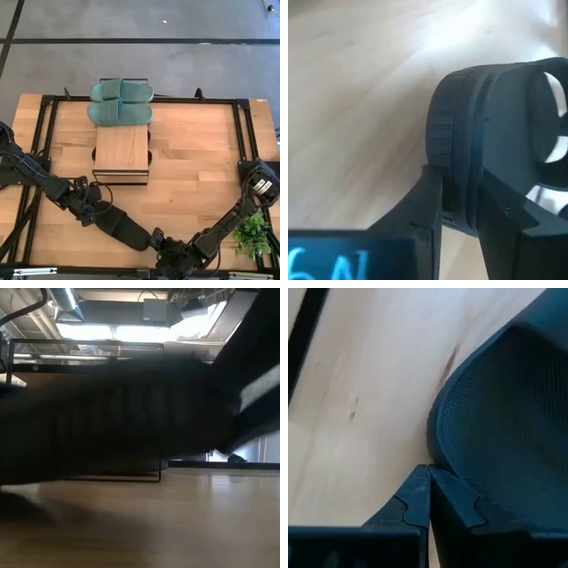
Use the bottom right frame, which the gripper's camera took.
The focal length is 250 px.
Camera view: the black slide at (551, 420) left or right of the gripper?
Right
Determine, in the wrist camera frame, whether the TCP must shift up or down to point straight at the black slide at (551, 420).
Up
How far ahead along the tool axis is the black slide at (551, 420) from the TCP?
1.5 cm
